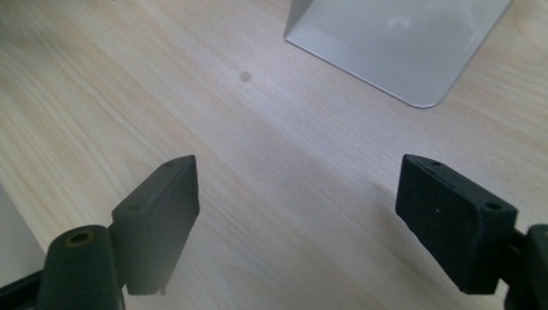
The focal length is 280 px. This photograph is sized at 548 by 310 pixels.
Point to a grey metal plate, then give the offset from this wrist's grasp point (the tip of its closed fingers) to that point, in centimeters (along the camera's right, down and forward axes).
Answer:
(393, 44), offset (5.1, -6.1, 2.6)

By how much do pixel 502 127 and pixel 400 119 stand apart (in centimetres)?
4.1

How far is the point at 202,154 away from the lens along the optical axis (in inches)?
5.93

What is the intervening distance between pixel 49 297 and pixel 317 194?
10.2cm

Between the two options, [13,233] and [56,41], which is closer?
[56,41]

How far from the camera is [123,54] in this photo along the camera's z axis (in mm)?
181

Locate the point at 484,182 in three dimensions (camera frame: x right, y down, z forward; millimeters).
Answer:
(88, 12, 116)

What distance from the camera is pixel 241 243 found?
0.134m

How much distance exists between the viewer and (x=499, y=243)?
64 mm

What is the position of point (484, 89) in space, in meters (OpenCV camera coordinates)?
(0.094, -0.029, 0.124)

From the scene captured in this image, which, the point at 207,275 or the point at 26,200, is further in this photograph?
the point at 26,200

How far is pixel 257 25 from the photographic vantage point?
6.36 inches

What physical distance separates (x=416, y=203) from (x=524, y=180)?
64mm

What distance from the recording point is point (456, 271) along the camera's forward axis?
2.80 inches

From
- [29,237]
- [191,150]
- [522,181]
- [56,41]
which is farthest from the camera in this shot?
[29,237]

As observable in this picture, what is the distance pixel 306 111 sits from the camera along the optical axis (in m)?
0.142

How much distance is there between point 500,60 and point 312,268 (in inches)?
4.97

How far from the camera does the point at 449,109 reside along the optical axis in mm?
126
